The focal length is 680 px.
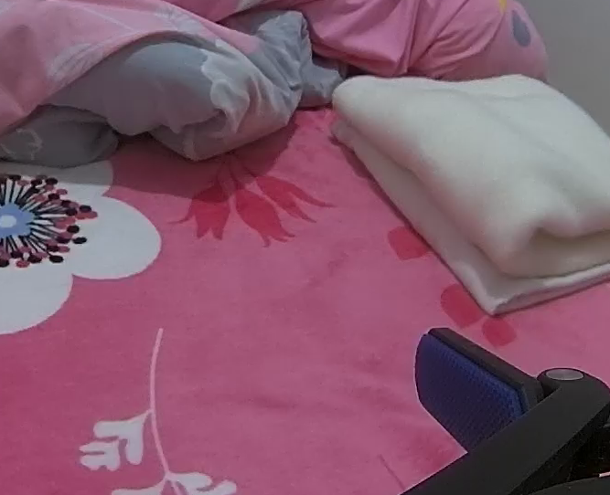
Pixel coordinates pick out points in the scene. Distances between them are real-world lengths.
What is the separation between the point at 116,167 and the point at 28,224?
11.5 cm

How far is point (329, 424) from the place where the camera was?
1.347ft

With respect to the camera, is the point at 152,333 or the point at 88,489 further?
the point at 152,333

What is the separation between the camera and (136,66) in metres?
0.526

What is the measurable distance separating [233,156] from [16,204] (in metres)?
0.221

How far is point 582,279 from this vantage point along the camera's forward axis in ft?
1.853

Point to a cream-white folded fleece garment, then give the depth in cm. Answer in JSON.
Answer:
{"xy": [503, 173], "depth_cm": 53.3}

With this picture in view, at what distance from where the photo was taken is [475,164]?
0.549 metres

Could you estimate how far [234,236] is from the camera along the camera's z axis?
22.28 inches

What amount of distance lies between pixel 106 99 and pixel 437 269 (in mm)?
313

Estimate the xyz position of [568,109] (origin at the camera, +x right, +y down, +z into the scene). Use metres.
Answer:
(0.270, -0.132, 0.651)

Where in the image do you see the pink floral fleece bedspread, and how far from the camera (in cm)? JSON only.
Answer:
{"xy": [237, 393], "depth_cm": 42.0}

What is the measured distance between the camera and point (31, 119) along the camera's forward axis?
564mm

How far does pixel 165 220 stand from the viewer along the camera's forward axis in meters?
0.567

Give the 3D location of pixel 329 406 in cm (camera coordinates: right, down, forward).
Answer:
(1.7, 10.0, 42.4)

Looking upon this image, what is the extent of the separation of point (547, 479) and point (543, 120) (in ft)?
1.945

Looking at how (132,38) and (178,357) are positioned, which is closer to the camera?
(178,357)

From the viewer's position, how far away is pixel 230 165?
2.139ft
